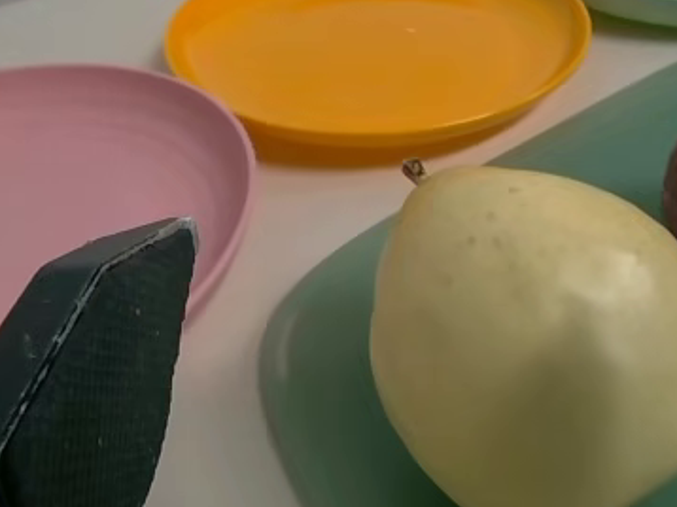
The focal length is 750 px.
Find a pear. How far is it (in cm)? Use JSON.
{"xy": [551, 354], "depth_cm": 13.5}
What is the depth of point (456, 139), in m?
0.298
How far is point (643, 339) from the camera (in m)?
0.137
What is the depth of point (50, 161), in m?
0.294
